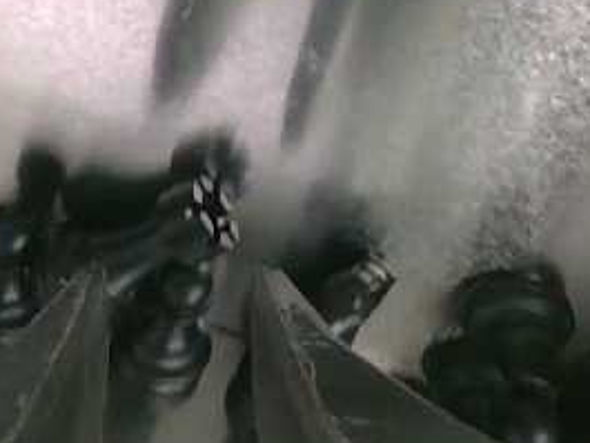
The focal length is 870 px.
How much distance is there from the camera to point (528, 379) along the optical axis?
0.165m

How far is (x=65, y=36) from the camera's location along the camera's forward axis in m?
0.146

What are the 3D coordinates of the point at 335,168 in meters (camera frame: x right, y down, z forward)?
(0.007, -0.010, 0.162)

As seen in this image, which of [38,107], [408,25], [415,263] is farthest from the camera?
[415,263]

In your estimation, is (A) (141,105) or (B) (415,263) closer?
(A) (141,105)

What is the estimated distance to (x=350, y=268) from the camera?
0.556 ft

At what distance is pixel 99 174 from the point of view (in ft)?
0.556

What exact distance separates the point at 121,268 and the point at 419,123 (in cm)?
6.0

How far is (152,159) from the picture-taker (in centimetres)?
16.5

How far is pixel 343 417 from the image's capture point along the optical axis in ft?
0.275

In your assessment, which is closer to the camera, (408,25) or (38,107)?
(408,25)

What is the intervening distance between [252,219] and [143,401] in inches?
1.76

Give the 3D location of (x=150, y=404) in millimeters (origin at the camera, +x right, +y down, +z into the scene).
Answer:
(-30, 38, 181)

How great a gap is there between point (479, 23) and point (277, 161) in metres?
0.046

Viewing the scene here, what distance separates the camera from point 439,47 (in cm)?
14.1

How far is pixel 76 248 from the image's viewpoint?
0.163m

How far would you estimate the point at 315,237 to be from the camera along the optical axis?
0.578 feet

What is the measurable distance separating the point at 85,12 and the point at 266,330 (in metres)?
0.064

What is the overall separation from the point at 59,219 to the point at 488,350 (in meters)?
0.089

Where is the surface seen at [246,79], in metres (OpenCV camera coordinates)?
(-0.009, -0.025, 0.149)

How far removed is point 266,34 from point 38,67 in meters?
0.042

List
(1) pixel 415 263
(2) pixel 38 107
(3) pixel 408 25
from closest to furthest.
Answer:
1. (3) pixel 408 25
2. (2) pixel 38 107
3. (1) pixel 415 263
